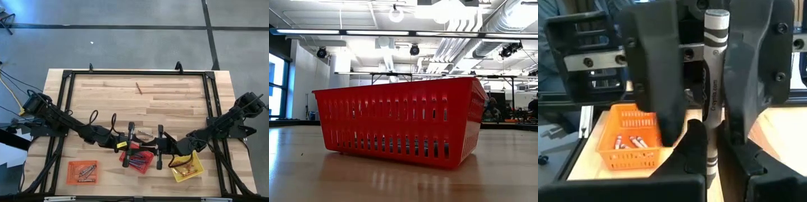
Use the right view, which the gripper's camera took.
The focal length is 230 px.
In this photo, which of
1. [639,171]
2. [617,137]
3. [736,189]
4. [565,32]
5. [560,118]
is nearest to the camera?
[736,189]

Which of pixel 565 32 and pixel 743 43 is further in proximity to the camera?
pixel 565 32

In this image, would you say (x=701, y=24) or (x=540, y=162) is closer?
(x=701, y=24)

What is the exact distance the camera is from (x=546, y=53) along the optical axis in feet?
3.595

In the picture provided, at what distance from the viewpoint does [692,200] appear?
35 mm

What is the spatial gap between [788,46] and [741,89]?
0.174 feet

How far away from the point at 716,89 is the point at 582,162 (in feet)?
1.365

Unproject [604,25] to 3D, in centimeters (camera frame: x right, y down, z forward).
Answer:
(-4.1, -4.7, 14.2)

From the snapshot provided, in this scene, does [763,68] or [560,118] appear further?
[560,118]

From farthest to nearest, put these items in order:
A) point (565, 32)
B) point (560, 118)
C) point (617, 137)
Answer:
point (560, 118) > point (617, 137) > point (565, 32)

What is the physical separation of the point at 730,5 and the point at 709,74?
38 millimetres

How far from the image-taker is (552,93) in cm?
65.0

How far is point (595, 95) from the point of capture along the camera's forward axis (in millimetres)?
160

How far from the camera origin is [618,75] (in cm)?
15.3

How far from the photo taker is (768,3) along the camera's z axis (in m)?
0.101

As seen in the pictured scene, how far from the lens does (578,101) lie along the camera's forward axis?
0.159m

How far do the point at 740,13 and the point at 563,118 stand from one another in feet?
3.809

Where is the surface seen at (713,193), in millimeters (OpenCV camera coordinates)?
(68, 150, 374)

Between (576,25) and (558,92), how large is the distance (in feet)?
1.871

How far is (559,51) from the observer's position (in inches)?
5.66

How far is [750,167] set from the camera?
6.2 cm

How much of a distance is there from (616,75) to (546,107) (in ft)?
1.750

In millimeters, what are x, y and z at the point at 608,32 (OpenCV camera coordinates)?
(-39, -42, 142)
